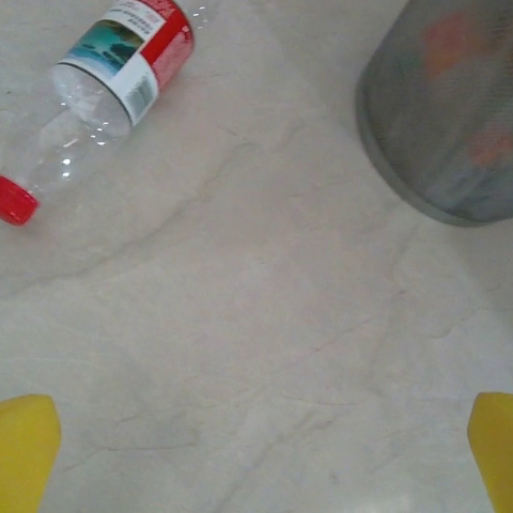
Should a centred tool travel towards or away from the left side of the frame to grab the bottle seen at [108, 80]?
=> Towards.
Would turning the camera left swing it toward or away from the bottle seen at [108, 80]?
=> Toward.
